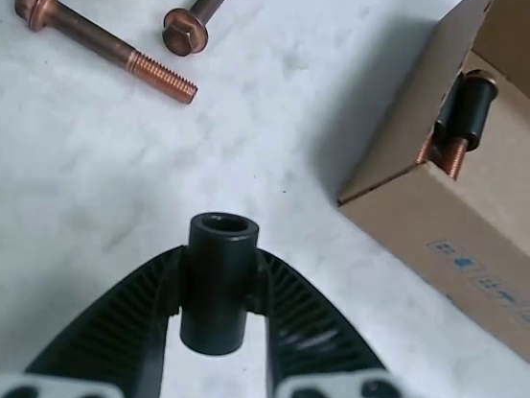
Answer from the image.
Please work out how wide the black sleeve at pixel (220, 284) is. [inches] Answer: 0.8 in
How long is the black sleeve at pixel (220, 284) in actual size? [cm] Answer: 4.0 cm
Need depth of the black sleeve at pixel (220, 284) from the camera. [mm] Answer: 115 mm
